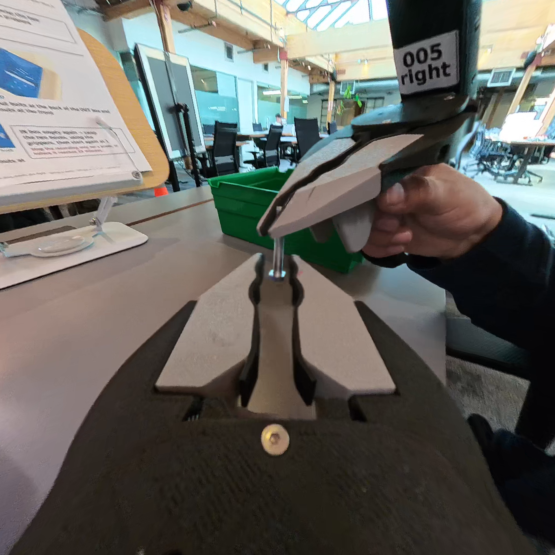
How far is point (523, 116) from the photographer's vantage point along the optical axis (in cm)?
443.1

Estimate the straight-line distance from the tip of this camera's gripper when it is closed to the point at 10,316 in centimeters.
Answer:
32.4

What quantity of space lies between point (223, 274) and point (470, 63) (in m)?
0.306

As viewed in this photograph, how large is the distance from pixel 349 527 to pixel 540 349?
0.349 meters

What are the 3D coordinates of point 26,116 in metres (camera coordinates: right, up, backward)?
(-0.307, 0.197, -0.284)

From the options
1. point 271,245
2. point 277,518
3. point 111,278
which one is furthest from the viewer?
point 271,245

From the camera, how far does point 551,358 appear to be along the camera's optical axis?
0.255 meters

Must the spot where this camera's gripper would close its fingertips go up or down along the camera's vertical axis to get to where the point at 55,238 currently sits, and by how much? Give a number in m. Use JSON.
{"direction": "up", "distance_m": 0.055}

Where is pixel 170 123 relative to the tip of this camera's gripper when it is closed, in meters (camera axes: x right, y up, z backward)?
(-0.385, 0.537, -0.683)

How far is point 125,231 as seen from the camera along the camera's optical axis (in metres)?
0.464

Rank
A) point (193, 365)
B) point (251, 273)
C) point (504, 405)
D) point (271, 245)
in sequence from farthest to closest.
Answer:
point (504, 405) → point (271, 245) → point (251, 273) → point (193, 365)

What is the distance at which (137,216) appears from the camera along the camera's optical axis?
0.555 metres

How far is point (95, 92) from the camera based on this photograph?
0.344 m

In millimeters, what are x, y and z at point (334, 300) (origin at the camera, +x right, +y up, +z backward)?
(24, -9, -96)

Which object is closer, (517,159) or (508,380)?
(508,380)

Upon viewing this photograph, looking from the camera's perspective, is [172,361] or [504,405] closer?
[172,361]

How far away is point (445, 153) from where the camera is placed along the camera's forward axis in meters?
0.126

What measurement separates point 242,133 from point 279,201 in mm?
4002

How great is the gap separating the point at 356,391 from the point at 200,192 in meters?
0.808

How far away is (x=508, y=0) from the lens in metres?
4.357

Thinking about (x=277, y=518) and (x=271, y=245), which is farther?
(x=271, y=245)

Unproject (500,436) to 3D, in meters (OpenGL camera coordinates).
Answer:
(0.279, -0.199, -0.291)

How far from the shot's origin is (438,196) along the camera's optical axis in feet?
0.502

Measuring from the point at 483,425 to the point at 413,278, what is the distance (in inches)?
8.17

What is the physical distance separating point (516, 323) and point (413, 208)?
0.193 m

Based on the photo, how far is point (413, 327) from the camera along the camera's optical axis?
252mm

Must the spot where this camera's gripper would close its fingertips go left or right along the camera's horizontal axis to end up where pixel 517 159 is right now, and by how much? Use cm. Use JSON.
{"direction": "right", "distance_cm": 485.7}
